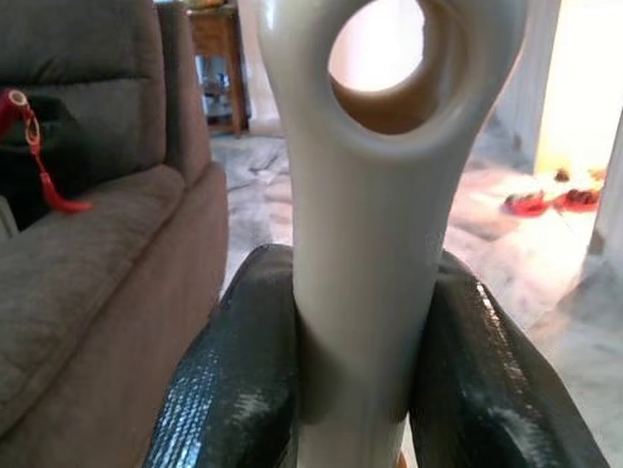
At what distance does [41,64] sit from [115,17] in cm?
16.7

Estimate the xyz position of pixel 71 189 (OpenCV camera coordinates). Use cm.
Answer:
(-43.6, -8.2, 90.8)

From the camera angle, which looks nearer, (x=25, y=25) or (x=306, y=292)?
(x=306, y=292)

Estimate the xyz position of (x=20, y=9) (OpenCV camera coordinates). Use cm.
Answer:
(-52.8, -40.8, 90.3)

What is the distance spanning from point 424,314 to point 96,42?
1.013 metres

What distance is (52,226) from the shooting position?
814mm

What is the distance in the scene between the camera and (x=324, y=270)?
0.066 metres

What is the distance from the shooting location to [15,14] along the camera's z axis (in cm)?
90.6

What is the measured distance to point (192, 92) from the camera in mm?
1117

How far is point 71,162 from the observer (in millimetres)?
882

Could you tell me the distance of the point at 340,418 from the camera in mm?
79

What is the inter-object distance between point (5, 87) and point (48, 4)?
0.185 metres

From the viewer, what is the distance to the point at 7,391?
53.5cm

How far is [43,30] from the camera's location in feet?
2.988

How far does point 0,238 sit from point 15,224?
35 millimetres

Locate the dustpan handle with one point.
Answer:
(377,181)

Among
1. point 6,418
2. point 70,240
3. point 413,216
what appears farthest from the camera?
point 70,240

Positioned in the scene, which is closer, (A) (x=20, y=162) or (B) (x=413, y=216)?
(B) (x=413, y=216)
